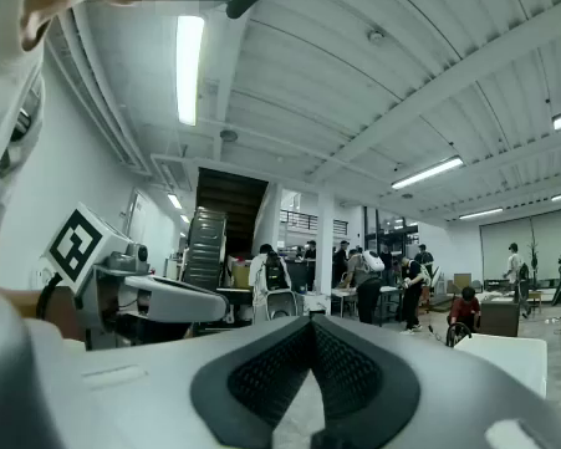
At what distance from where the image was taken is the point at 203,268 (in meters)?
2.77

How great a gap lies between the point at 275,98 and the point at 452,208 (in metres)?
4.95

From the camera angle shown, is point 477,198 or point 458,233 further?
point 458,233

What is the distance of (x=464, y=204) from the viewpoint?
3397 millimetres

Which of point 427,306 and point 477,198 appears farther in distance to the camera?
point 427,306

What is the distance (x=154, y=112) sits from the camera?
79.18 inches

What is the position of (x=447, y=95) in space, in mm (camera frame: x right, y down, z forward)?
(1385, -1137, 1025)

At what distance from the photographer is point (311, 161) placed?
9.528 ft

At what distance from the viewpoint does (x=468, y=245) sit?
12.182 feet

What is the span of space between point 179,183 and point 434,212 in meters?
6.26

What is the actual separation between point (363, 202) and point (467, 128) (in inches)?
96.24

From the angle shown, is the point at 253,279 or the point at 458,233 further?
the point at 458,233

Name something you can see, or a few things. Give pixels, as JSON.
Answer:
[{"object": "tub", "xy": [511, 358]}]

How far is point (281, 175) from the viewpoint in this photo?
316.7 centimetres

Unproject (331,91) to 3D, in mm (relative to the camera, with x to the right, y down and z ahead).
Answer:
(464, -1328, 1581)

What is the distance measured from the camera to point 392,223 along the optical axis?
4.68 m

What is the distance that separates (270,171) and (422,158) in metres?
2.56

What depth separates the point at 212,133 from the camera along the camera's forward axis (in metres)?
2.41
